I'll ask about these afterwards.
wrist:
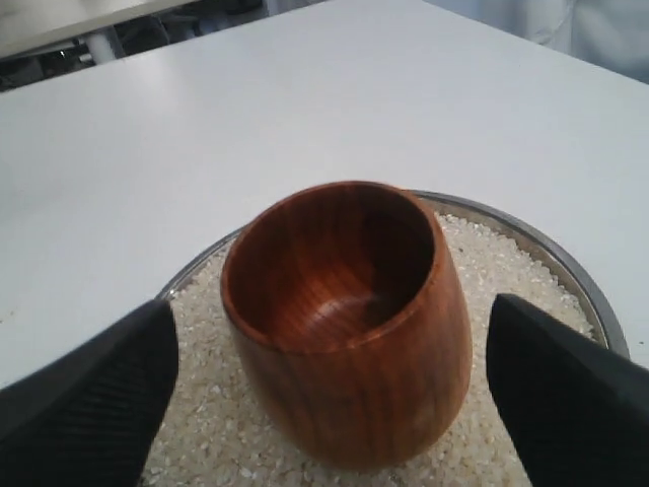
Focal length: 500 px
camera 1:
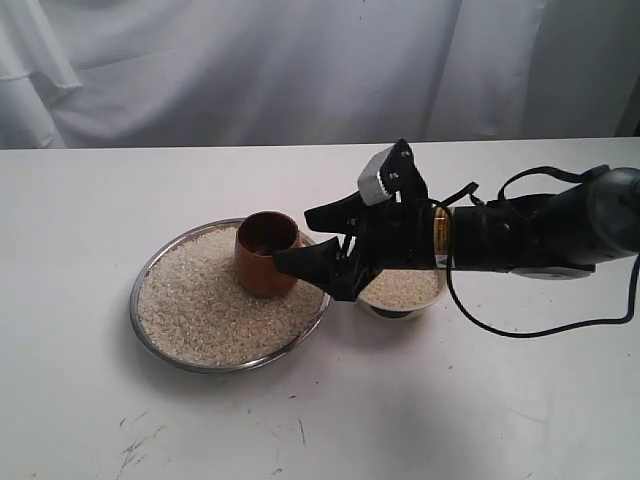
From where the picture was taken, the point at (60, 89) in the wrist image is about 745 millimetres away.
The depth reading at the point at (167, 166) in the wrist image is 494 millimetres.
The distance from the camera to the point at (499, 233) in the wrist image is 284 millimetres.
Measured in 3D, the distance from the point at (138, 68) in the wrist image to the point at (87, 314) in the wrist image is 528 millimetres.
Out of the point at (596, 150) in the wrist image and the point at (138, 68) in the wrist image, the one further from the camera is the point at (138, 68) in the wrist image.
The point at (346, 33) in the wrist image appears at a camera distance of 722 millimetres.
